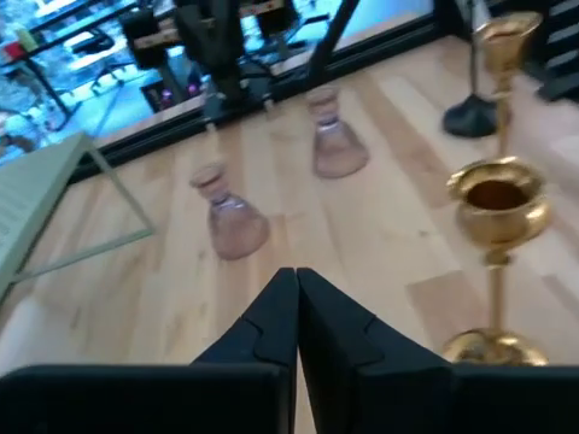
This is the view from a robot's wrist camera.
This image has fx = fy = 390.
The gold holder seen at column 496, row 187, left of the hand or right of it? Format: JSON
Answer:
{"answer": "right"}
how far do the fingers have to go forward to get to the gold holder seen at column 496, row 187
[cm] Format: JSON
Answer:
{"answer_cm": 5.7}
